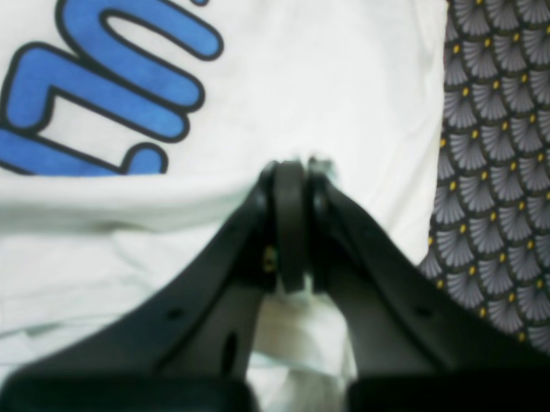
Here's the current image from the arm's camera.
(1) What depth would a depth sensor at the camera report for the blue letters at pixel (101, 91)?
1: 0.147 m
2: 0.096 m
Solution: 1
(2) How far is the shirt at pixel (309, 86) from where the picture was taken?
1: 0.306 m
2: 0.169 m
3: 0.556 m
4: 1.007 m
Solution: 2
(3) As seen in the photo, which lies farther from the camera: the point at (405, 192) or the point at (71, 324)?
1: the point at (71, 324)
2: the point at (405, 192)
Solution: 2
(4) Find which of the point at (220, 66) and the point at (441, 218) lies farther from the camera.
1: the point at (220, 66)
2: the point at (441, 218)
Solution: 2
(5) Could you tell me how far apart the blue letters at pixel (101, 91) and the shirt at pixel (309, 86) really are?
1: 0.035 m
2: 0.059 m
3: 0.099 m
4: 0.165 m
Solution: 3
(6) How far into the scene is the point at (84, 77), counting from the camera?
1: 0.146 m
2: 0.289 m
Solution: 1
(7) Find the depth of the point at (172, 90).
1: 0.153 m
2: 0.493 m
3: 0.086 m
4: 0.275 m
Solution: 1
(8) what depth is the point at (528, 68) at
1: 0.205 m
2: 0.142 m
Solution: 1
